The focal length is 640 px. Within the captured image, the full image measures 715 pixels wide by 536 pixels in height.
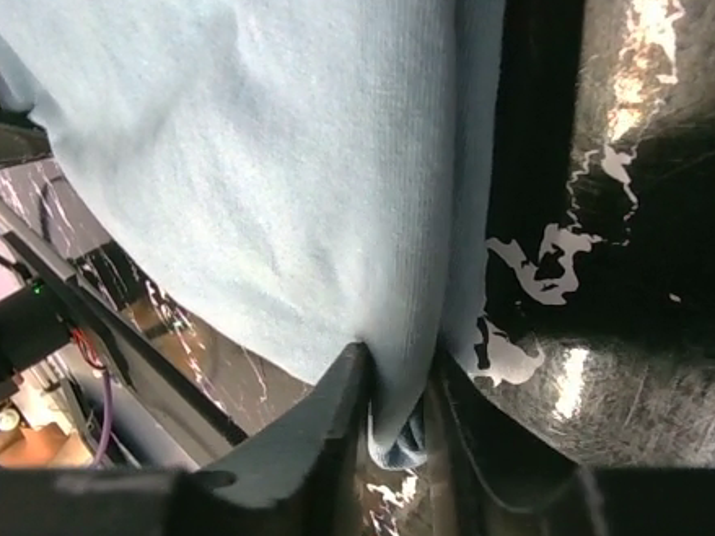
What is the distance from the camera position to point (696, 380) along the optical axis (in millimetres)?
105

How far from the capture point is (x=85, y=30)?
20.0cm

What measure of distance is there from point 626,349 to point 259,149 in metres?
0.093

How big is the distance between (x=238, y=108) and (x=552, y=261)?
0.273 ft

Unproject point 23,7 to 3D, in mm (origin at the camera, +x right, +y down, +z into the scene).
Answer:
(-114, -89, 225)

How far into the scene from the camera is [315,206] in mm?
144

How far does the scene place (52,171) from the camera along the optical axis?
373 millimetres

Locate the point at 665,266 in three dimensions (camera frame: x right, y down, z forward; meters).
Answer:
(0.049, 0.000, 0.098)

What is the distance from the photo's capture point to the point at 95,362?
0.598 meters

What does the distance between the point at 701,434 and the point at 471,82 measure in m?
0.075

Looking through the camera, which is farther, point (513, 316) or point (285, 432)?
point (513, 316)

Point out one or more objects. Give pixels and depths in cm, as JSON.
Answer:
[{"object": "cloth", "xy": [250, 119], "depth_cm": 15.1}]

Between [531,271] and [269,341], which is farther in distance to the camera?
[269,341]

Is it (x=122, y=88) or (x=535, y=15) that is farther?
(x=122, y=88)

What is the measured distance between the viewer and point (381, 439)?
15.0 centimetres

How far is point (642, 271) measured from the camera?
10.2 cm

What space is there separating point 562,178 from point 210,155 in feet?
0.335

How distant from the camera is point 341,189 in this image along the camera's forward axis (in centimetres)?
13.2
